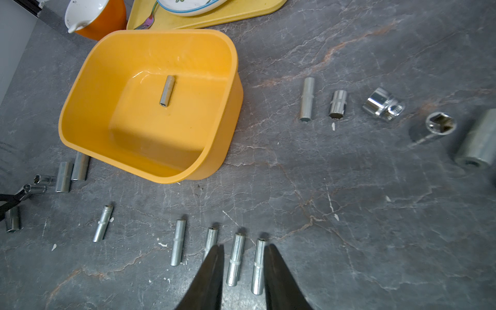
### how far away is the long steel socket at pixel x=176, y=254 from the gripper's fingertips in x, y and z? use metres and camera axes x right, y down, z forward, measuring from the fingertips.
(-0.078, 0.058, 0.107)

